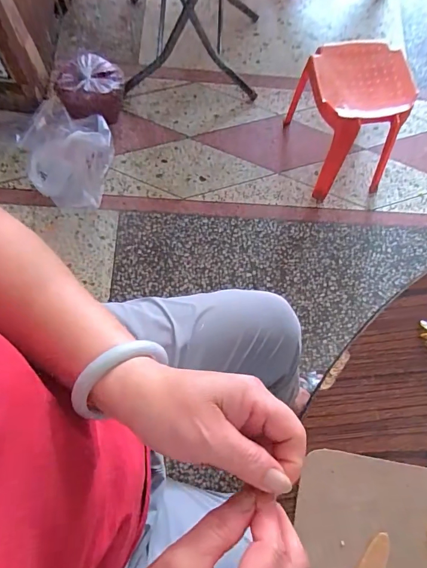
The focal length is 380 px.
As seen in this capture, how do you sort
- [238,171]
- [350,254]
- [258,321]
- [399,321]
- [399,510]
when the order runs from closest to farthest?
[399,510]
[399,321]
[258,321]
[350,254]
[238,171]

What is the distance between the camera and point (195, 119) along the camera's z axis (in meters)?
1.346

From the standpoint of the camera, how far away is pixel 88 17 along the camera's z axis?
1.594 meters

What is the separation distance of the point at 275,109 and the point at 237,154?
0.209 meters

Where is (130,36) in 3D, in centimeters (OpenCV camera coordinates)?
(-30.9, -92.4, 154.3)

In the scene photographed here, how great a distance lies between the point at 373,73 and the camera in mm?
1066

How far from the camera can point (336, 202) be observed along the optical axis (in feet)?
4.030

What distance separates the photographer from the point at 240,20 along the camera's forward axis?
1.505 metres

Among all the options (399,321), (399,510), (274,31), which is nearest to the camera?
(399,510)

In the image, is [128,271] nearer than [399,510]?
No

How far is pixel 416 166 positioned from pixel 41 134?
4.057 ft

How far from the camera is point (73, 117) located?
1348 millimetres

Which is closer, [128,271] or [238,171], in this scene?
[128,271]

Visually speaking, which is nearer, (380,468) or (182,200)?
(380,468)

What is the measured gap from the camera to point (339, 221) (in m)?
1.208

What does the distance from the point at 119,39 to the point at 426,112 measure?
45.44 inches

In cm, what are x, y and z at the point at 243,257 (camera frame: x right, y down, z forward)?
(9.7, -7.5, 117.3)

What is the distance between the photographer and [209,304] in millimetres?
561

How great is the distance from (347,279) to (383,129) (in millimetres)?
589

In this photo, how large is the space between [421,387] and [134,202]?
1098 millimetres

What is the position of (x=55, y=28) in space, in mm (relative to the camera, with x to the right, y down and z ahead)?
(-595, -957, 1564)

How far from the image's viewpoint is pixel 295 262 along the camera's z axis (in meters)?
1.168

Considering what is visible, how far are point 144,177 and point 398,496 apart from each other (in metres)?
1.192
